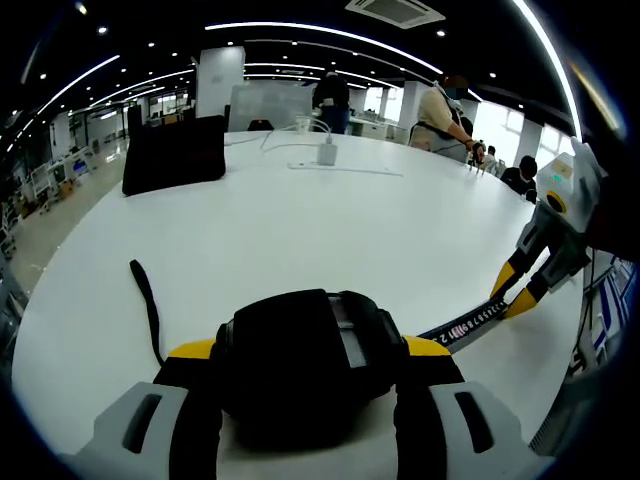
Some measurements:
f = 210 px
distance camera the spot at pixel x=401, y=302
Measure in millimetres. Looks like 187 millimetres.
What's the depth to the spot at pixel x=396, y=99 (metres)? Somewhere near 4.98 metres.
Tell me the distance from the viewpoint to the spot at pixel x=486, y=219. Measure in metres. I'd say 0.40 metres.
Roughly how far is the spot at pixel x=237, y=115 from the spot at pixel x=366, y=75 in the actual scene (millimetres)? Just about 6306 millimetres.
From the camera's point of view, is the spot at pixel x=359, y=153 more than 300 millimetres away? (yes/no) Yes.
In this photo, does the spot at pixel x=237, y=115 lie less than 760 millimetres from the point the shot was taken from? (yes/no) No.
